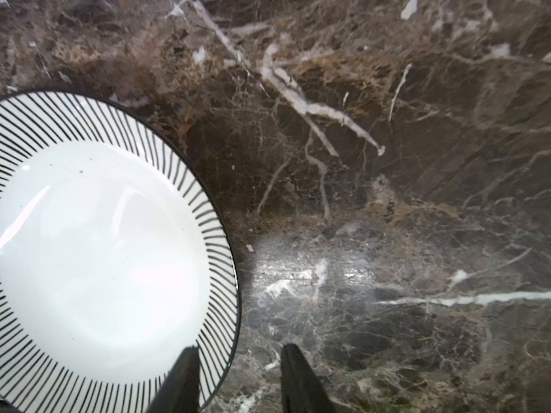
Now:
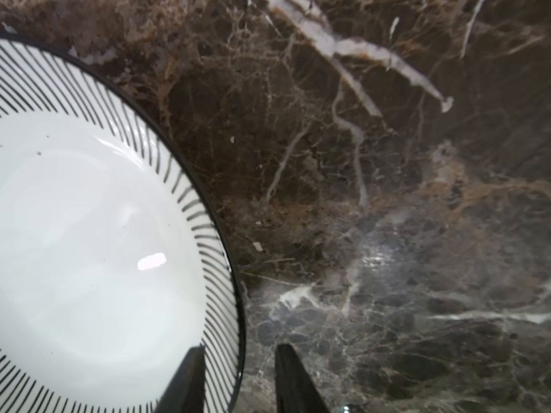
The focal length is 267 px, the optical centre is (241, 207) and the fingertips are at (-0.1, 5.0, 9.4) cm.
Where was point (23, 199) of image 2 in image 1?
[64, 207]
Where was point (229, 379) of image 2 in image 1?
[224, 359]
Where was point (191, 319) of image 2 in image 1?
[195, 307]
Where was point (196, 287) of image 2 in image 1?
[201, 279]
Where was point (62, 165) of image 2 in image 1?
[98, 182]
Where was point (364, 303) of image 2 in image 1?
[329, 292]
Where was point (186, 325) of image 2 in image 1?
[190, 312]
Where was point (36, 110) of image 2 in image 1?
[87, 139]
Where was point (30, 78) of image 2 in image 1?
[90, 119]
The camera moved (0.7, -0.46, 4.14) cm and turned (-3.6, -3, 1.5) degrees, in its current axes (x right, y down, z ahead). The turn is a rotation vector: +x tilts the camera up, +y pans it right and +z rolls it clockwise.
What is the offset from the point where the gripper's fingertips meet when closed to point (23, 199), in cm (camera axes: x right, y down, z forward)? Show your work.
Match in image 1: (64, 207)
Lens distortion: small
Without the rotation = (64, 207) rotated by (3.6, 3, -1.5) degrees = (83, 195)
Disparity in x = 83 - 23 = 60 px
Pixels from centre = 83 - 241 = -158 px
Depth = (focal length * move right - pixels from centre * move ahead) / disparity = (267 * 0.7 - (-158) * 4.14) / 60 = (186.9 - (-654.12)) / 60 = 841.02 / 60 = 14.0 cm
Right of the camera = (x - centre x) * depth / focal length = (23 - 241) * 14.0 / 267 = -11.4 cm
Down from the camera = (y - centre y) * depth / focal length = (199 - 207) * 14.0 / 267 = -0.4 cm
Offset = (right, down, depth) - fingertips = (-11.4, -0.4, 14.0) - (-0.1, 5.0, 9.4) = (-11.3, -5.4, 4.6) cm
Between the fingers? no
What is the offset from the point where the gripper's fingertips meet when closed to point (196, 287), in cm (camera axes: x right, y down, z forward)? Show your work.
Match in image 1: (201, 279)
Lens distortion: small
Without the rotation = (201, 279) rotated by (3.6, 3, -1.5) degrees = (217, 262)
Disparity in y = 262 - 287 = -25 px
Pixels from centre = 262 - 207 = 55 px
Depth = (focal length * move down - pixels from centre * move ahead) / disparity = (267 * (-0.46) - 55 * 4.14) / (-25) = (-122.82 - 227.7) / (-25) = -350.52 / (-25) = 14.0 cm
Right of the camera ≈ -2.4 cm
Down from the camera ≈ 3.9 cm
Offset = (right, down, depth) - fingertips = (-2.4, 3.9, 14.0) - (-0.1, 5.0, 9.4) = (-2.3, -1.1, 4.6) cm
Between the fingers? no
